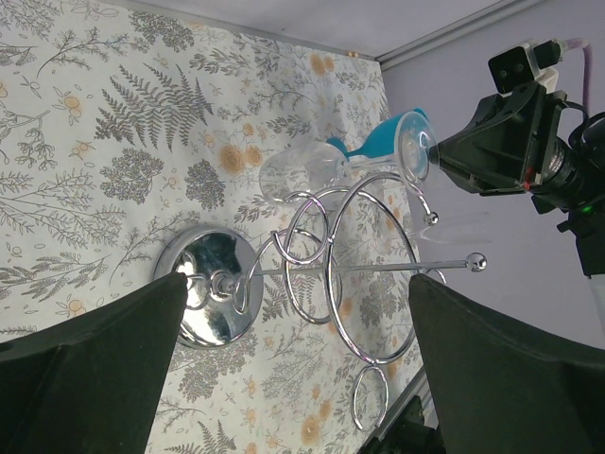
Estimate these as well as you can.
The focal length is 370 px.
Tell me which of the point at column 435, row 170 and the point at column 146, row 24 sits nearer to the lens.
point at column 435, row 170
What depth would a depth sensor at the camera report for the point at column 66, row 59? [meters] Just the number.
0.352
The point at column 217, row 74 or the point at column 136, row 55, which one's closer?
point at column 136, row 55
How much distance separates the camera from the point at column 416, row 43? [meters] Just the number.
0.816
